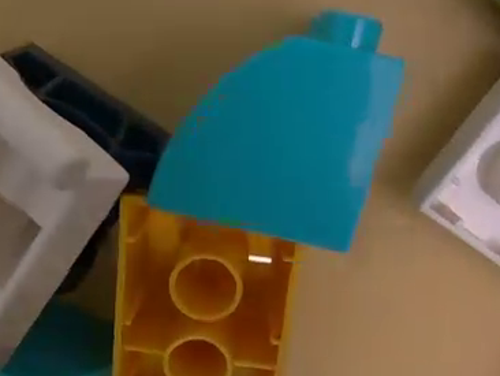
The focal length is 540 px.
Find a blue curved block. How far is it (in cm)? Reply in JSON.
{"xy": [279, 142], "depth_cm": 7.7}
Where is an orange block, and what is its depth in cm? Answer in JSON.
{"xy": [197, 365], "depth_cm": 10.5}
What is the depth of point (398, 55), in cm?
10.2
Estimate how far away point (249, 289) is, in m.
0.10
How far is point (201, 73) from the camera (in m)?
0.11
